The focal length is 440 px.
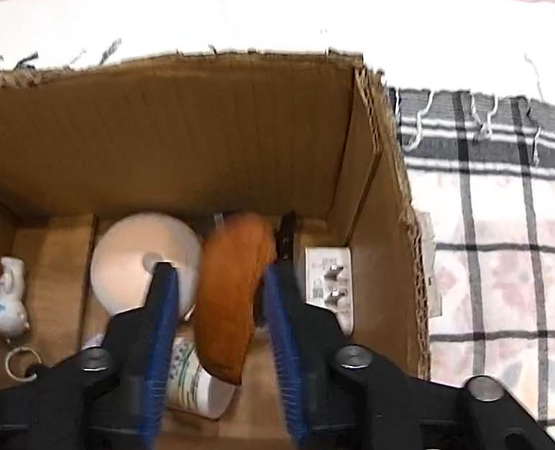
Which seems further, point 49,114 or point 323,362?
point 49,114

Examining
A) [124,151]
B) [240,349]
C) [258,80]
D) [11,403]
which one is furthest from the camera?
[124,151]

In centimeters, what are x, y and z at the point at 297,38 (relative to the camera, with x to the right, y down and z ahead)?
(2.0, -16.0, 36.0)

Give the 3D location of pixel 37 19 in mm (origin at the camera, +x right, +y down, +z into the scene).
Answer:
(-255, -217, 387)

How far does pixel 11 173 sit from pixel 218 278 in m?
0.18

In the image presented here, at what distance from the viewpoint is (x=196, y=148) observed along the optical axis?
208 mm

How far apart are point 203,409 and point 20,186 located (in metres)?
0.17

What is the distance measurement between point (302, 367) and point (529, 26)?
44.3cm

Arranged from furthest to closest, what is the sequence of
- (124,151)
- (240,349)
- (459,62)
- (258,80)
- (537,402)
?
(459,62), (537,402), (124,151), (258,80), (240,349)

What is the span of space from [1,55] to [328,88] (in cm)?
38.0

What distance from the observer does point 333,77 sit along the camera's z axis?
6.44 inches

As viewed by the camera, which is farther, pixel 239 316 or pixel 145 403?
pixel 239 316

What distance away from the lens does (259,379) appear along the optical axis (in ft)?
0.81

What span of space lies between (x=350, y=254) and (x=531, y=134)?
21.6 cm

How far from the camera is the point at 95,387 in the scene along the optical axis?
0.238 feet

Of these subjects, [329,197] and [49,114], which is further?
[329,197]

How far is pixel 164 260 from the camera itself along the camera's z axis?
24.2 centimetres

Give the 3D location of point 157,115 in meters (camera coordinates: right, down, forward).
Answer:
(-0.052, -0.047, 0.183)

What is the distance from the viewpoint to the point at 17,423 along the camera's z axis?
6.6 centimetres

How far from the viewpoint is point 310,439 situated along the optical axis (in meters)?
0.07

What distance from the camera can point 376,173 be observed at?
0.16 metres

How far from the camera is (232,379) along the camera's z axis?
0.394 feet

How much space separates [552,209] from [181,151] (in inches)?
10.66
